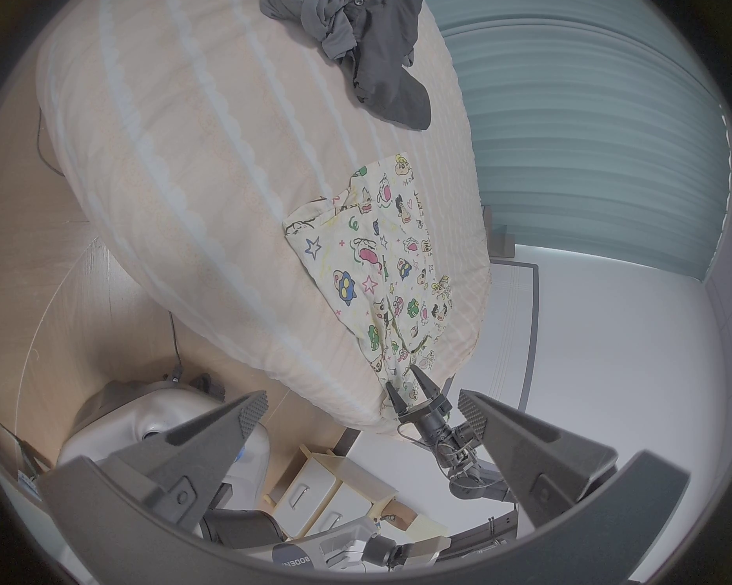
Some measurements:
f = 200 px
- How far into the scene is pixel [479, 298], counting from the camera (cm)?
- ~92.5 cm
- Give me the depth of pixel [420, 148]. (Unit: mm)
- ~431 mm
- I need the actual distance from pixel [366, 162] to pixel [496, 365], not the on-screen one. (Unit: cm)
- ~121.3 cm
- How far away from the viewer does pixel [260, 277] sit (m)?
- ~0.193 m
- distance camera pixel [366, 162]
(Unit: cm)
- ~29.1 cm
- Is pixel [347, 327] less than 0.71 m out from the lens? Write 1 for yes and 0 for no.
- 1
